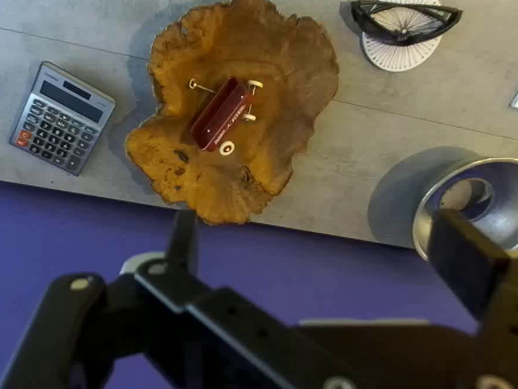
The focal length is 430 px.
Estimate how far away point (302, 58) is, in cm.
54.3
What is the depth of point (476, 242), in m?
0.130
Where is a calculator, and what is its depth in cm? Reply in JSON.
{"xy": [66, 114], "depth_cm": 58.1}
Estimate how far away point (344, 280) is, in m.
0.665
